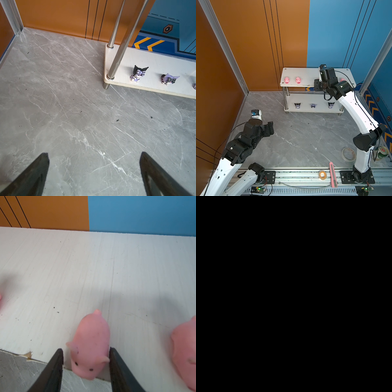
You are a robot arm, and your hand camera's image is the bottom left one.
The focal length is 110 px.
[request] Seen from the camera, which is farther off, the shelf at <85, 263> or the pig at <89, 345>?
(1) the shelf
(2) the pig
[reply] 1
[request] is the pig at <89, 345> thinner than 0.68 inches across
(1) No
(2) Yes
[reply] 1
